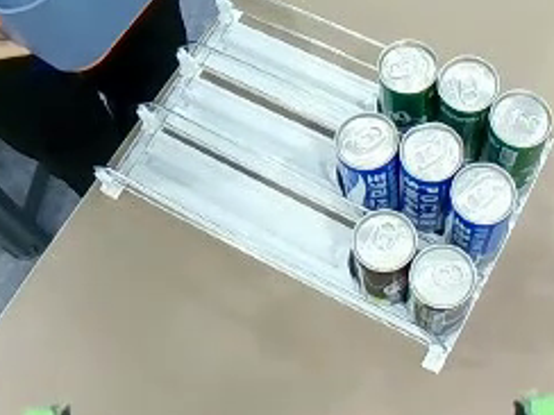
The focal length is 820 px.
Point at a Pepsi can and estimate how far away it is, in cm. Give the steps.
Location: (482, 196)
Opposite edges: (452, 210), (510, 217)
Apparent size = √((510 − 452)² + (217 − 210)²) = 58 px
Actual size ≈ 4.6 cm
Depth = focal length × actual size ÷ apparent size = 820 × 4.6 ÷ 58 = 65.0 cm
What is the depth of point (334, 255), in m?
0.758
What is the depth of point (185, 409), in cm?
72.3
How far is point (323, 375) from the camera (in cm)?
72.1
